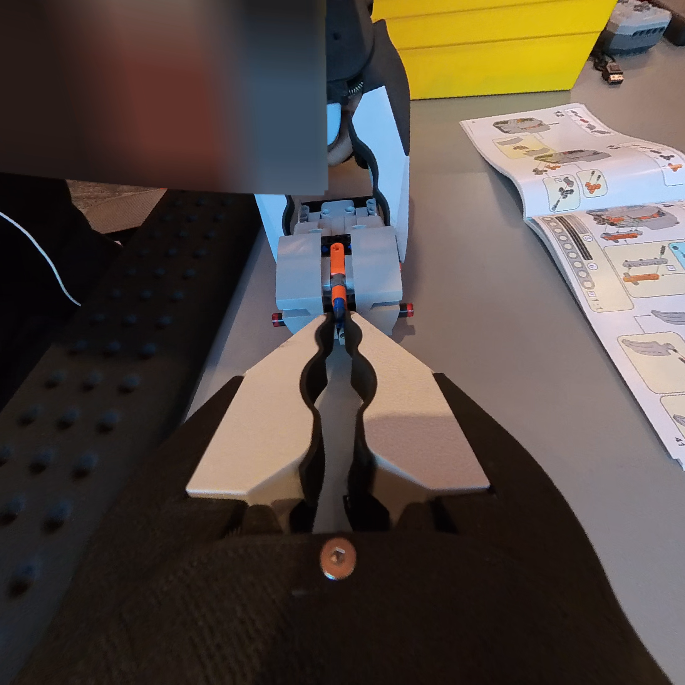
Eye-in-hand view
Which one is more distant from the lens: pixel (297, 362) or pixel (67, 640)? -> Pixel (297, 362)
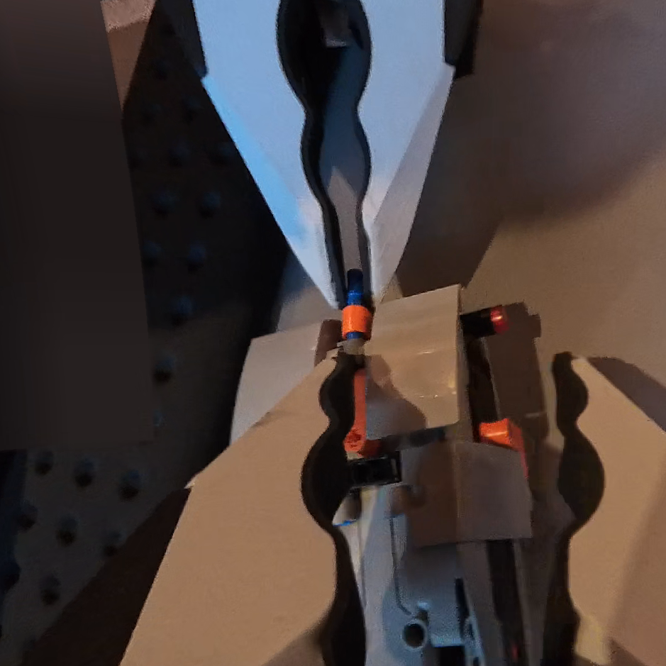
Which one is more distant from the lens: pixel (454, 345) or pixel (507, 255)? -> Pixel (507, 255)
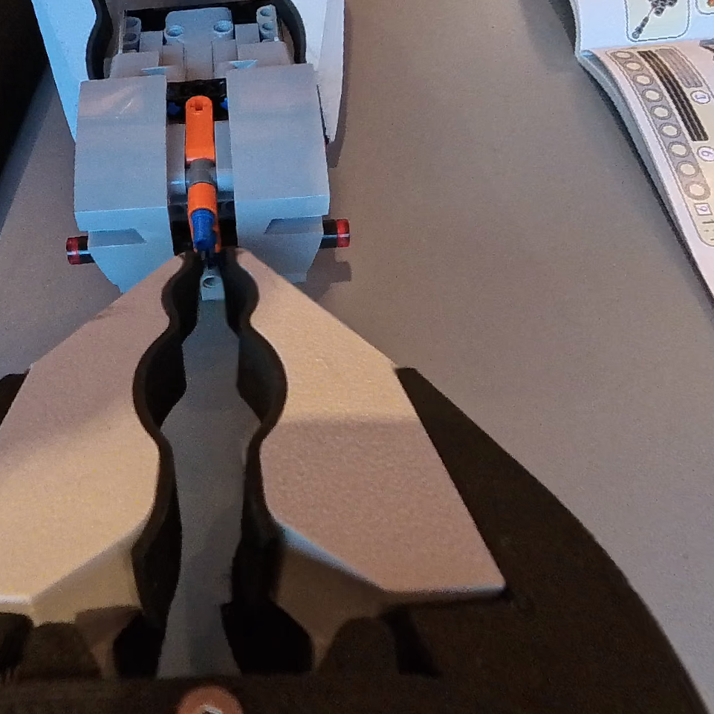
Which one is more distant from the lens: the grey table located at (510, 291) or pixel (541, 494)? -> The grey table located at (510, 291)
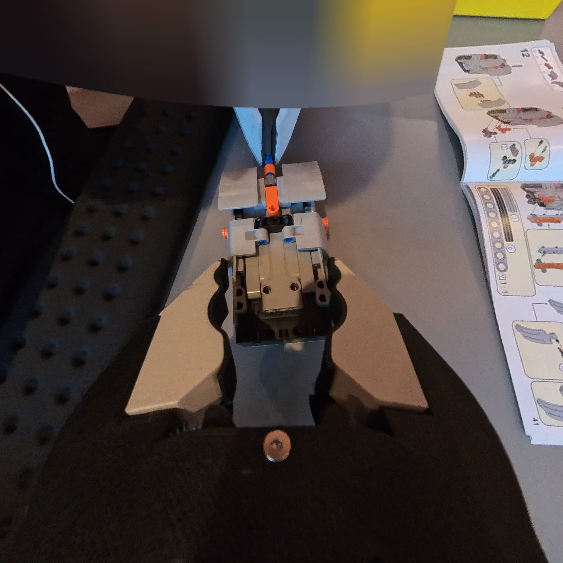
Which one is more distant from the lens: pixel (440, 284) or pixel (184, 318)? -> Pixel (440, 284)
